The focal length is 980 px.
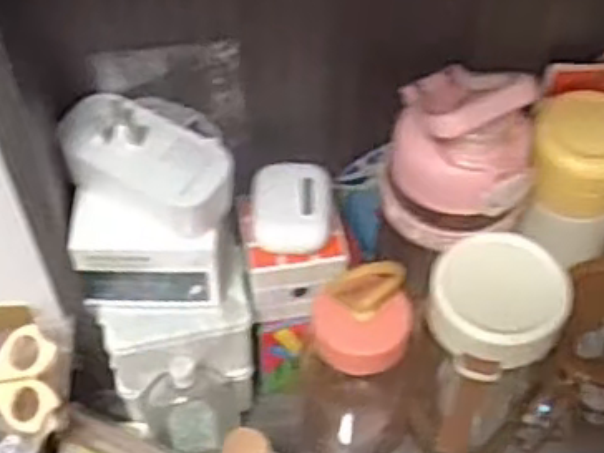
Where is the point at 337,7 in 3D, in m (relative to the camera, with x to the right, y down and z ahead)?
(0.018, -0.111, 0.507)

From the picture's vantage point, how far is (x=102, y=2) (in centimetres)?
48.6

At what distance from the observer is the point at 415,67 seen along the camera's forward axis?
21.55 inches

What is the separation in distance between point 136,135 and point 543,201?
22.5cm

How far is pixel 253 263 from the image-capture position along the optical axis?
552mm

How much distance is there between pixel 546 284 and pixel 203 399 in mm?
211

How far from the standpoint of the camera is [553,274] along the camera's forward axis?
1.644ft

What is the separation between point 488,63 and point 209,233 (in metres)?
0.179

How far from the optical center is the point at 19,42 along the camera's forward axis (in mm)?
488

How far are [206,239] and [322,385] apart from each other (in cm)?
17.9

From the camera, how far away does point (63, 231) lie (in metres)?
0.522

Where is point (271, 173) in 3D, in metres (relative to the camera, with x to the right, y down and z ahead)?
(-0.018, -0.030, 0.561)

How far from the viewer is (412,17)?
52.3 centimetres

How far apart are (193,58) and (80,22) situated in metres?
0.062

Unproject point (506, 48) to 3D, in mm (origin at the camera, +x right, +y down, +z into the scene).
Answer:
(111, -96, 544)

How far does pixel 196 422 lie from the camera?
577 mm

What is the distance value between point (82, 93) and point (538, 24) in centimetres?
24.7

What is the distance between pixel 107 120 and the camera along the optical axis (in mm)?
515
